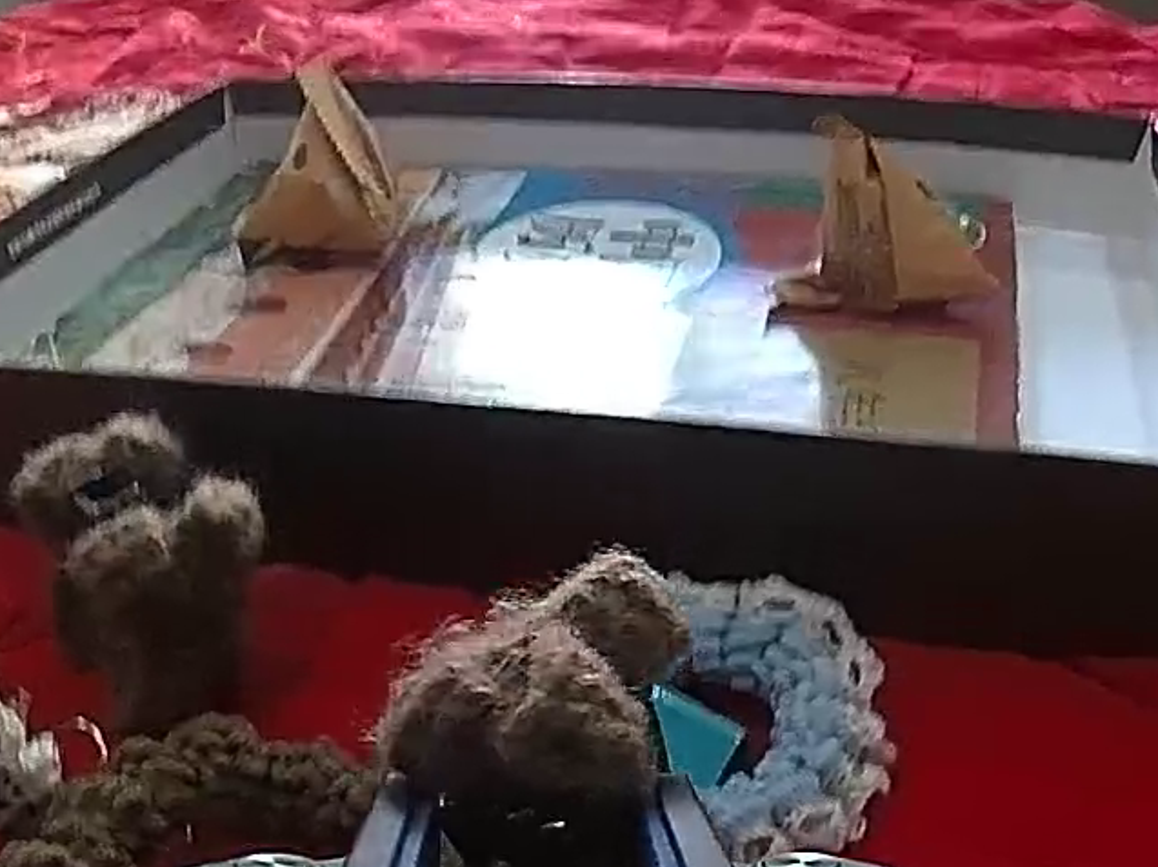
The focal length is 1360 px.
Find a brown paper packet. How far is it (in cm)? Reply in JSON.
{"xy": [329, 197], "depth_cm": 38.5}
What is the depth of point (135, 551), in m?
0.222
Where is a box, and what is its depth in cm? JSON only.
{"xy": [1088, 517], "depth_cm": 22.0}
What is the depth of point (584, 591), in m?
0.146
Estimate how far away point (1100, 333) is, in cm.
33.1
